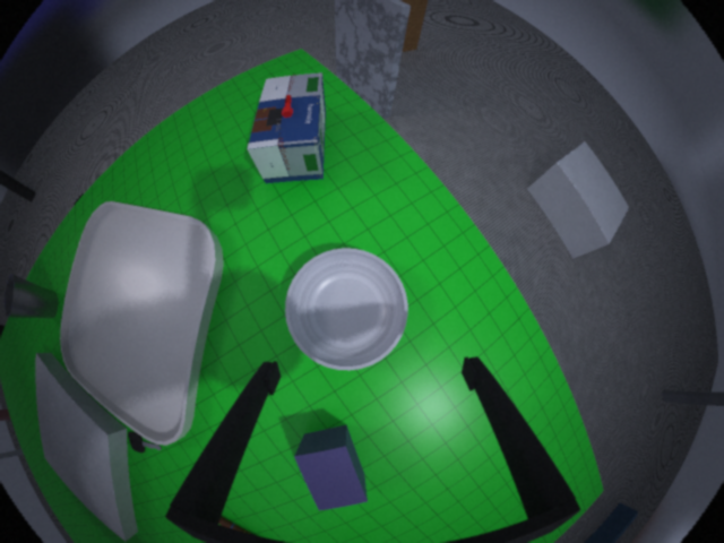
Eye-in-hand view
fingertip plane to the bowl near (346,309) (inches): 3.7
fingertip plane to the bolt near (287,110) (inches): 4.5
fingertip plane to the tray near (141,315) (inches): 2.9
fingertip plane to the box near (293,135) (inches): 4.4
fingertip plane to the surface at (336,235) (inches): 5.2
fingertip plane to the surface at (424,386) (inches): 2.6
